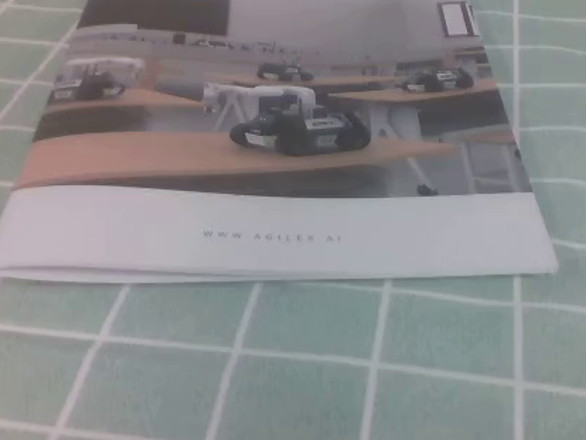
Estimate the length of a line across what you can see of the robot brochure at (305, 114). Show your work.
Physical span ≈ 20.8 cm
Opposite edges: (43, 114), (507, 114)
Apparent span = 507 - 43 = 464 px
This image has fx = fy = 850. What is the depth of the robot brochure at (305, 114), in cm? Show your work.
Depth = focal length × physical span / apparent span = 850 × 20.8 / 464 = 38.1 cm
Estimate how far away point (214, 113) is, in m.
0.384
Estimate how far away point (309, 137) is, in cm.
37.6
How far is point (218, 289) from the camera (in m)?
0.310
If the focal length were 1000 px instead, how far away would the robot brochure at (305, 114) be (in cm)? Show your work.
Depth = focal length × physical span / apparent span = 1000 × 20.8 / 464 = 44.8 cm
